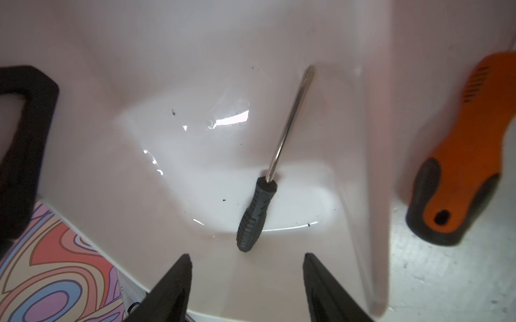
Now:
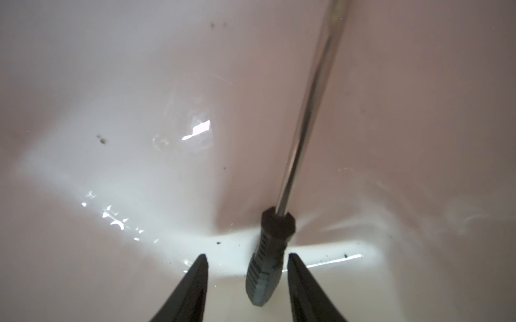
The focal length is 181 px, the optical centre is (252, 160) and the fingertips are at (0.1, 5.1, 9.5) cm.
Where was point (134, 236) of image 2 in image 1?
[168, 182]
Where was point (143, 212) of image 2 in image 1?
[180, 167]
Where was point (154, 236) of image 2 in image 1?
[181, 187]
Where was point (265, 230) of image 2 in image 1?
[258, 187]
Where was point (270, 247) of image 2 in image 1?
[260, 198]
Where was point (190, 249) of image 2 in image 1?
[202, 203]
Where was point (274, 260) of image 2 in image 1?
[260, 209]
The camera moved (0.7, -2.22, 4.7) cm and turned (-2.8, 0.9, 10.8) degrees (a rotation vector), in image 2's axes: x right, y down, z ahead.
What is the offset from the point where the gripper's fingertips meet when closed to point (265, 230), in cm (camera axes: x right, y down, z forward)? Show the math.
Match in image 1: (258, 187)
Lens distortion: small
Without the rotation = (258, 187) rotated by (2.8, -0.9, -10.8) degrees = (259, 177)
Parallax in y = 177 - 230 = -53 px
Pixels from centre = 177 - 160 = 17 px
Depth = (focal length * move down - pixels from centre * move ahead) / parallax = (181 * (-2.22) - 17 * 4.7) / (-53) = (-401.82 - 79.9) / (-53) = -481.72 / (-53) = 9.1 cm
Right of the camera ~ 0.7 cm
Down from the camera ~ 3.3 cm
Offset = (right, down, depth) - fingertips = (0.7, 3.3, 9.1) - (0.1, 5.1, 9.5) = (0.6, -1.8, -0.4) cm
Between the fingers? maybe
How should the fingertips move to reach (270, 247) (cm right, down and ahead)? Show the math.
Match in image 1: (260, 198)
Lens distortion: small
Without the rotation = (260, 198) rotated by (2.8, -0.9, -10.8) degrees = (263, 187)
Parallax in y = 187 - 247 = -60 px
Pixels from centre = 187 - 160 = 27 px
Depth = (focal length * move down - pixels from centre * move ahead) / parallax = (181 * (-2.22) - 27 * 4.7) / (-60) = (-401.82 - 126.9) / (-60) = -528.72 / (-60) = 8.8 cm
Right of the camera ~ 0.9 cm
Down from the camera ~ 3.9 cm
Offset = (right, down, depth) - fingertips = (0.9, 3.9, 8.8) - (0.1, 5.1, 9.5) = (0.8, -1.2, -0.7) cm
Between the fingers? maybe
